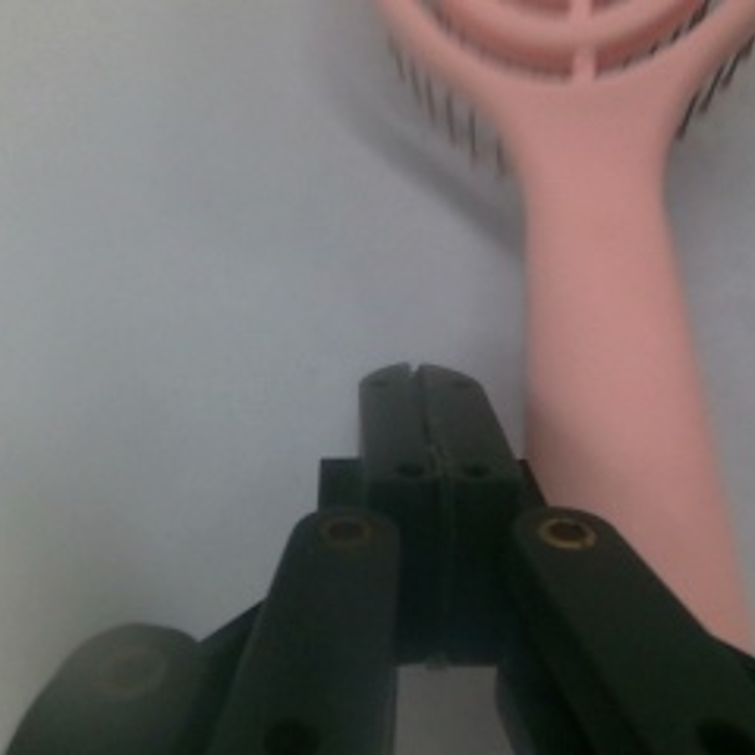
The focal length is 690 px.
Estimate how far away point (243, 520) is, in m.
0.126
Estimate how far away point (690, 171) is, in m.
0.121
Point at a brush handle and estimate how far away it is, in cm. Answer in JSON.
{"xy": [621, 454], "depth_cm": 8.4}
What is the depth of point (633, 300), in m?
0.086
